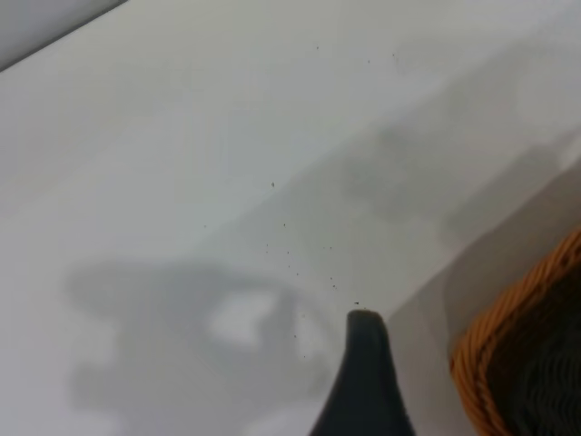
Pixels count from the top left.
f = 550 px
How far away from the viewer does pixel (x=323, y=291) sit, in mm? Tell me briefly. 381 millimeters.
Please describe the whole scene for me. A smooth, whitish surface fills most of the view, dotted with small dark specks and crossed by soft grey shadows. At the lower right is part of a dark item with a ribbed orange-brown rim, and a blurry dark finger pokes up from the bottom edge. A grey strip with a dark line cuts across the top left corner.
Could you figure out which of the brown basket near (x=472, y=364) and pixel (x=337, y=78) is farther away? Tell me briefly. pixel (x=337, y=78)
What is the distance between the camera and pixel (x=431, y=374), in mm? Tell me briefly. Its depth is about 386 millimeters.
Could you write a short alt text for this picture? A pale, speckled surface with soft shadows, a dark gripper finger at the bottom and an orange-brown woven rim at the right.
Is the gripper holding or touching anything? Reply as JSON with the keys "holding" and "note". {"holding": null, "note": "Nothing is visibly held by the dark finger in view, and it does not appear to touch anything."}
